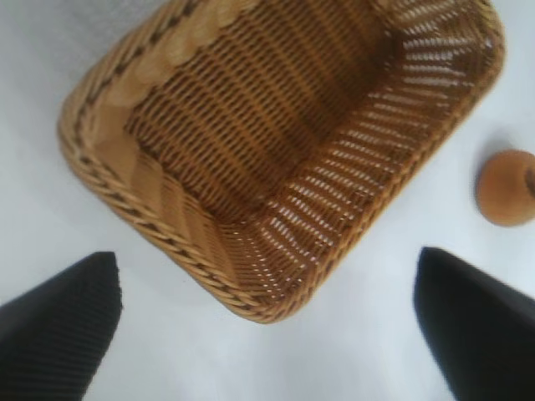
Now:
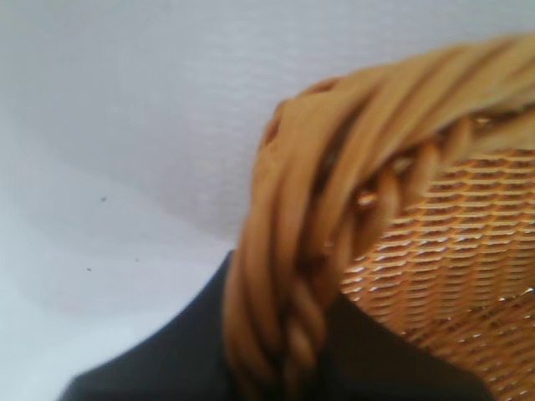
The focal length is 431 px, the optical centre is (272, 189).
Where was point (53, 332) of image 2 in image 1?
[75, 178]
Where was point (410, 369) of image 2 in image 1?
on the gripper
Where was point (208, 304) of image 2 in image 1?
on the gripper
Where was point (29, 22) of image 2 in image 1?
out of view
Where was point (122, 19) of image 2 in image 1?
out of view
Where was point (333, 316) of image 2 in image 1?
on the gripper
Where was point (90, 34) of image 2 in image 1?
out of view
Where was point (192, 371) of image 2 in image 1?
on the gripper
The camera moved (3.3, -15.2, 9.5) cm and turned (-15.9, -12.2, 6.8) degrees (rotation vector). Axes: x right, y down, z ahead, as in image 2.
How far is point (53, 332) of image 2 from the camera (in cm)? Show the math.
In image 1: (75, 178)
Lens distortion: small
Without the rotation = (75, 178) rotated by (15.9, 12.2, -6.8) degrees = (166, 77)
Shift in y = 77 - 332 = -255 px
Pixels from centre = 77 - 189 = -112 px
Depth = (focal length * move down - pixels from centre * move ahead) / shift = (431 * (-15.2) - (-112) * 9.5) / (-255) = (-6551.2 - (-1064)) / (-255) = -5487.2 / (-255) = 21.5 cm
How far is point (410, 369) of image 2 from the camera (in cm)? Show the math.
In image 1: it moves with the camera, so can't triangulate
Depth by eye: about 6.0 cm
